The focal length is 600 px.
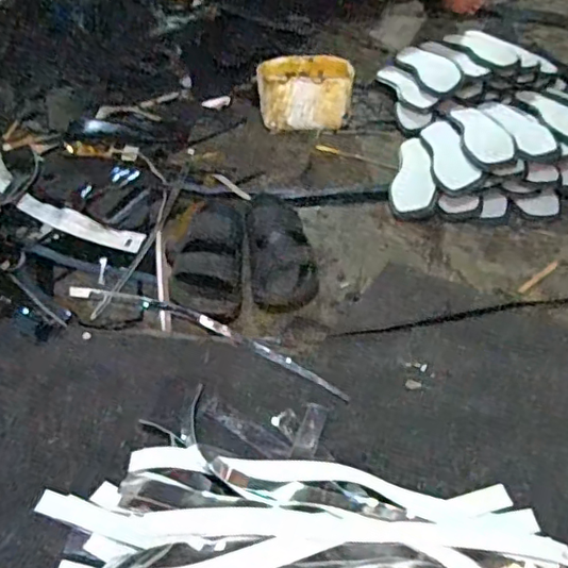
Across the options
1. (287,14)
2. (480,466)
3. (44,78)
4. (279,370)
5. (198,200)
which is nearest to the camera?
(480,466)

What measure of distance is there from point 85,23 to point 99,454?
3.958ft

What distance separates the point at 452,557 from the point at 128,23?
1484mm

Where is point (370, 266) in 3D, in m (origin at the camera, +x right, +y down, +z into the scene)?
(0.146, -0.030, 1.020)

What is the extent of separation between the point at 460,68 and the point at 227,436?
969mm

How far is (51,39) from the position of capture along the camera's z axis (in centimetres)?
148.3

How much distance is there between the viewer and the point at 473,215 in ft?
3.631

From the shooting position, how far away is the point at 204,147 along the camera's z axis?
49.94 inches

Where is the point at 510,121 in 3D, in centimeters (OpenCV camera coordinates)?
(44.3, -31.8, 118.5)

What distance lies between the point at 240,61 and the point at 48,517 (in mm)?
1151

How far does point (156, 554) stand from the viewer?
2.103ft

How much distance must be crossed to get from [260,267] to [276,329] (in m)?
0.119

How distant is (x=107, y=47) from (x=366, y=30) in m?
0.701

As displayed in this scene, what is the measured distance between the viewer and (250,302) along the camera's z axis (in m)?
0.928

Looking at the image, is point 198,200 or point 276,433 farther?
point 198,200

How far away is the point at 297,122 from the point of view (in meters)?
1.289

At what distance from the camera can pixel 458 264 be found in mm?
1021

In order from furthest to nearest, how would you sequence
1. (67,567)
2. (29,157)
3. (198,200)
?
(29,157) → (198,200) → (67,567)

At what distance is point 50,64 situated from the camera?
56.74 inches

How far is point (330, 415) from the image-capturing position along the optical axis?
772 millimetres

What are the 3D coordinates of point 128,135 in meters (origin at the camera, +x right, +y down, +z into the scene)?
(-0.330, -0.314, 1.278)

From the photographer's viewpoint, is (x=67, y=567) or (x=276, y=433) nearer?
(x=67, y=567)

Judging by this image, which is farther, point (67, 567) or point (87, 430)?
point (87, 430)
